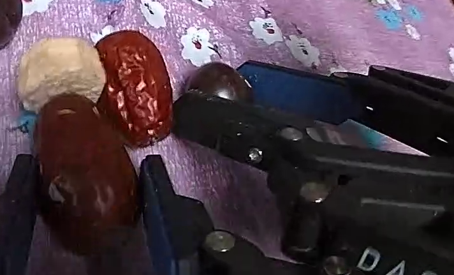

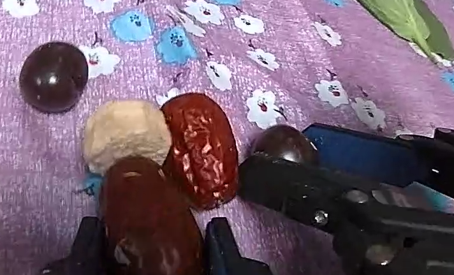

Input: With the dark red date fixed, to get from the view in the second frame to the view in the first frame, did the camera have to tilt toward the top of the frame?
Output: no
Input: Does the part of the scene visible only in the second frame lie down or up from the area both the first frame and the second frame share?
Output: up
